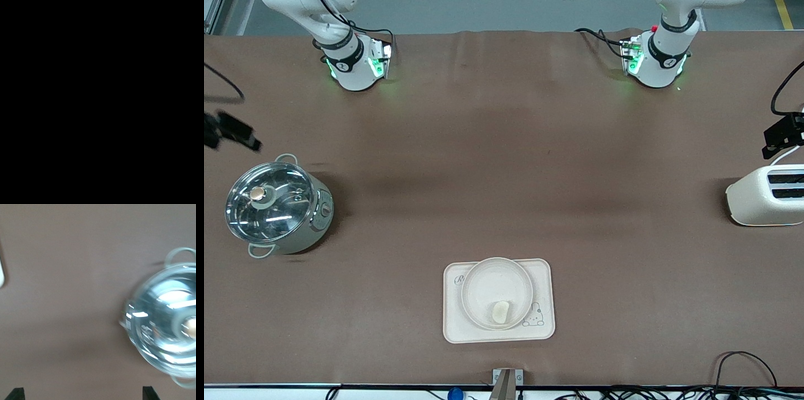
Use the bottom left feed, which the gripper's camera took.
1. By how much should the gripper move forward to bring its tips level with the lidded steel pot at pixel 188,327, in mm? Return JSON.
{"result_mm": 214}
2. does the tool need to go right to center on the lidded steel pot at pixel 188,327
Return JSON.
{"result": true}
